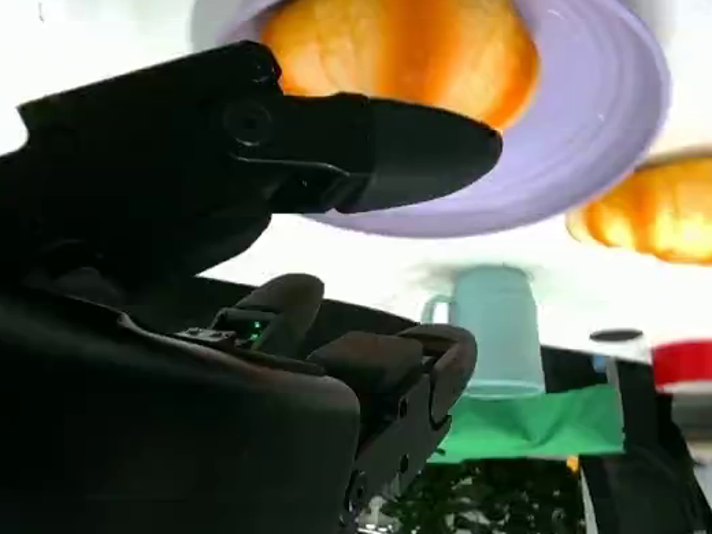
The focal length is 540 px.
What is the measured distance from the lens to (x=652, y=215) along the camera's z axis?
0.28 metres

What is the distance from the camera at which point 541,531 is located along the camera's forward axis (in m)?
3.98

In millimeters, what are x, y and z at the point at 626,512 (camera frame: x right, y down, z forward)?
(601, 548, 1166)

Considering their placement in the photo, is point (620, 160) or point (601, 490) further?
point (601, 490)

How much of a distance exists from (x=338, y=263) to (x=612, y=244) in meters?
0.21

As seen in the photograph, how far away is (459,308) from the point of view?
434 millimetres

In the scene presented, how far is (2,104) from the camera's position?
0.27 metres

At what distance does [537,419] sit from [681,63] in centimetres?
85.2

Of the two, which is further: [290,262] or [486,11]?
[290,262]

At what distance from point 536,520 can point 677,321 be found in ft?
13.37

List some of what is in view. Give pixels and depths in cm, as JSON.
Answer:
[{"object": "plate", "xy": [590, 110], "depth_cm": 23.1}]

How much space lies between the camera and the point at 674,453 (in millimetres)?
1214

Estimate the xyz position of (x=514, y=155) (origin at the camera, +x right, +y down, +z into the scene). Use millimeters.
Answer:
(80, -56, 269)

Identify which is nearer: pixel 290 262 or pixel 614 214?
pixel 614 214

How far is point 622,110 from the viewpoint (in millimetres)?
224

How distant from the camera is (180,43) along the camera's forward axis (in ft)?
0.73

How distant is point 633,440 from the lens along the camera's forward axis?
3.968 feet

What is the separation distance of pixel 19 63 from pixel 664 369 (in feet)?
2.21
